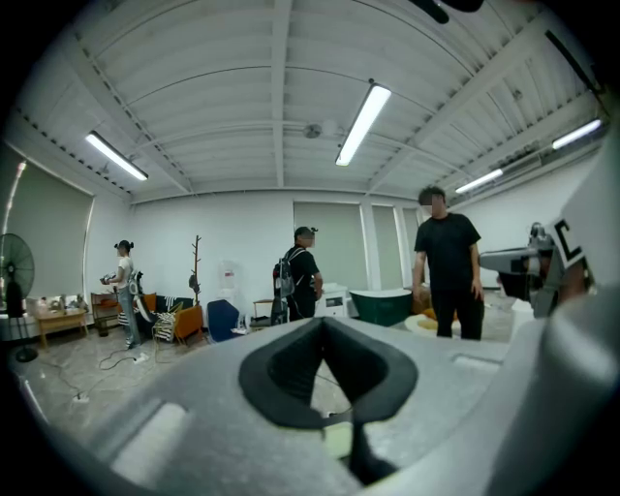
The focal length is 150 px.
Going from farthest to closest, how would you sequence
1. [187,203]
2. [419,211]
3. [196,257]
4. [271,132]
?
[419,211] > [187,203] > [196,257] > [271,132]

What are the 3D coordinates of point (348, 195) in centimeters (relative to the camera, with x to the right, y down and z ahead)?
(72.4, -115.7, 318.7)

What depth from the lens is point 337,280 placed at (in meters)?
2.90

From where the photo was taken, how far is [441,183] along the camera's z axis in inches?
105.03

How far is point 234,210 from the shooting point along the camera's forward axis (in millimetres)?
2558

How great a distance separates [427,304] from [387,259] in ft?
4.36

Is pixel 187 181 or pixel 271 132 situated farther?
pixel 187 181

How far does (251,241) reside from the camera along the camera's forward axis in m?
2.55

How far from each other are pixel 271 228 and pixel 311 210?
0.90 metres

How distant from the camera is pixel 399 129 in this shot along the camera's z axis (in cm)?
152.5

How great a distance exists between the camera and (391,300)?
2.26 meters

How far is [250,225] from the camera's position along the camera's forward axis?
2594 millimetres

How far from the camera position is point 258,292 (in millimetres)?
2429

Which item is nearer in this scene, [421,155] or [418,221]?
[421,155]

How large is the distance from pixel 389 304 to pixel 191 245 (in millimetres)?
3729

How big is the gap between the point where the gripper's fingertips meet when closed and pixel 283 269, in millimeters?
1447

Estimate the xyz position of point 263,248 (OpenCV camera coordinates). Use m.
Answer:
(-0.955, 0.045, 2.587)

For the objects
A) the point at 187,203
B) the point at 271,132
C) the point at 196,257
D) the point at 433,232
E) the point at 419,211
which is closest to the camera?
the point at 433,232

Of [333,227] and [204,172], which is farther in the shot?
[333,227]

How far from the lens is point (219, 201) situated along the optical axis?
2506 mm

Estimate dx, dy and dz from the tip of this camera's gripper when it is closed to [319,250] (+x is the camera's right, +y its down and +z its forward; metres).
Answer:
(0.050, 0.034, 2.801)

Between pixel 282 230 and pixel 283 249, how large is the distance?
1.223ft

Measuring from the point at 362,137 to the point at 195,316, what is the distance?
3535mm

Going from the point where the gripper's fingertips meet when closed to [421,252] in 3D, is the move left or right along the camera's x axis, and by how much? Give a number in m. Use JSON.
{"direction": "right", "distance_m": 1.005}

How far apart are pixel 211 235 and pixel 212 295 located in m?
1.10

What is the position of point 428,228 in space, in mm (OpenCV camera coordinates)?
(1077, -172, 1202)

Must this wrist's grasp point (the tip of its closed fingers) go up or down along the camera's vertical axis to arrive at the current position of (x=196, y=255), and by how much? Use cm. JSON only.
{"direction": "down", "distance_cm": 8.7}
